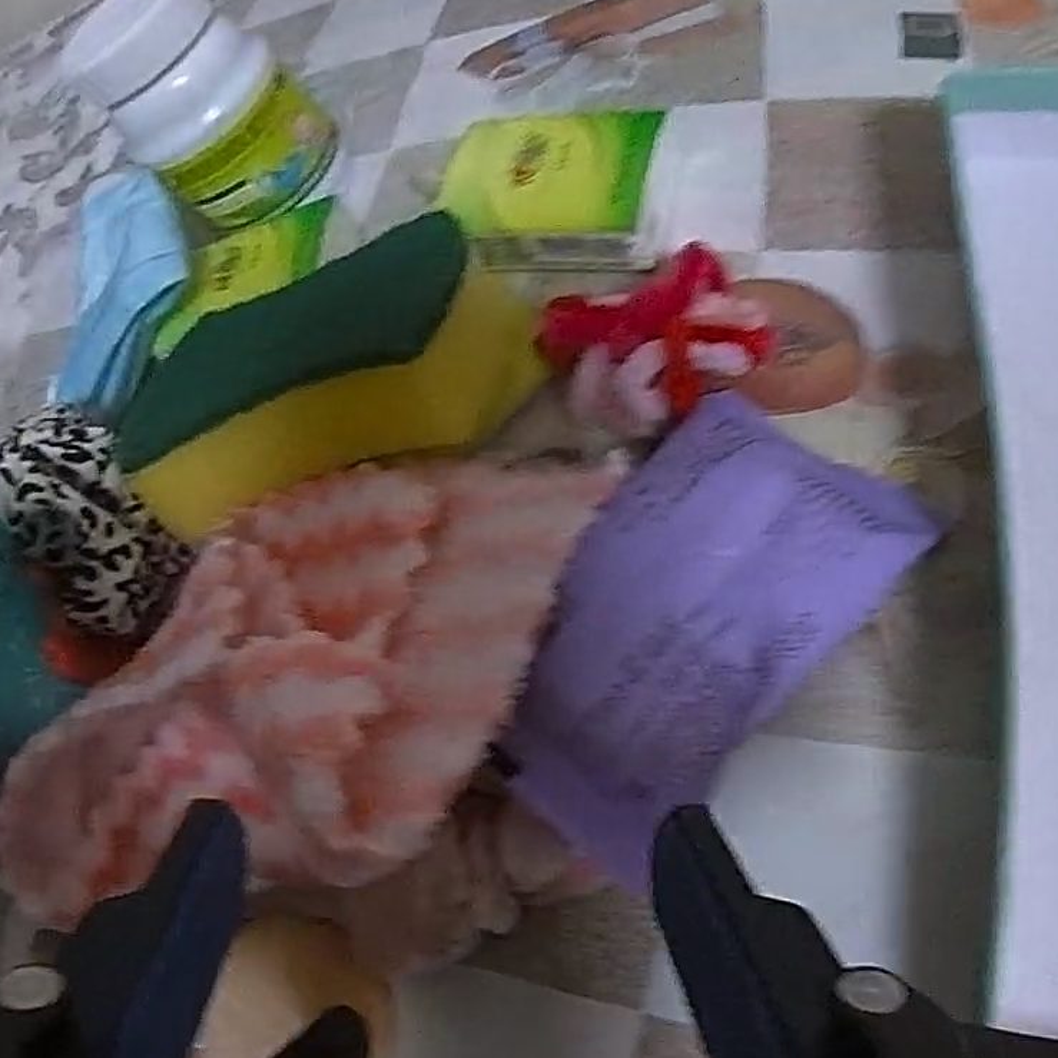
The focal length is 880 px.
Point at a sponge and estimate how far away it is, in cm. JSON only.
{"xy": [404, 348], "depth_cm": 18.0}
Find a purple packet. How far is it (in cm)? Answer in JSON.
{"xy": [738, 554], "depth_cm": 16.0}
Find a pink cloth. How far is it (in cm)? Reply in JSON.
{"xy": [332, 672], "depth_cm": 15.2}
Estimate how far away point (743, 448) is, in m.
0.171
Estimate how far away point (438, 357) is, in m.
0.182
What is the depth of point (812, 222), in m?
0.202
